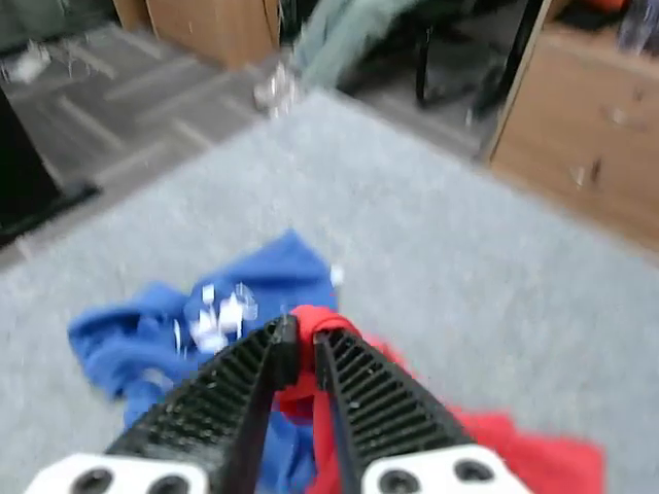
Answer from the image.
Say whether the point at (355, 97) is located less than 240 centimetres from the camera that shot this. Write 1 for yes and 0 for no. 1
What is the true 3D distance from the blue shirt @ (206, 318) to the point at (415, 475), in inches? Around 13.3 inches, point to point.
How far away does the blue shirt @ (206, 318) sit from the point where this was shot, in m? 0.390 metres, roughly.
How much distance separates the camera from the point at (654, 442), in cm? Maybe 37.4 centimetres.
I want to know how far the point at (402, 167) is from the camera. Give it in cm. Looks like 57.5 centimetres.
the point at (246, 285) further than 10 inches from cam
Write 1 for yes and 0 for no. 1
